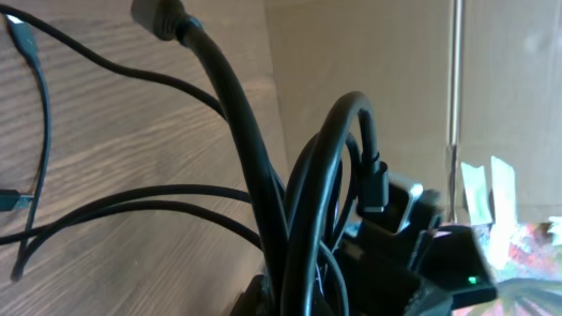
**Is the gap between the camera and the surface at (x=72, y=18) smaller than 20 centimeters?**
no

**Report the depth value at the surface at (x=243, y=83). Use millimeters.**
Close to 718 millimeters.

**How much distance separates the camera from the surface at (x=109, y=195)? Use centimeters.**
Somewhere near 36.9 centimeters.

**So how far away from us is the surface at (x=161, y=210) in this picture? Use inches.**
I'd estimate 17.6 inches.

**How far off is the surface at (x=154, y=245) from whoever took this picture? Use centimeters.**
The camera is 43.1 centimeters from the surface at (x=154, y=245).

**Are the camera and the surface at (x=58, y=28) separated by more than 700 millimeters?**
no

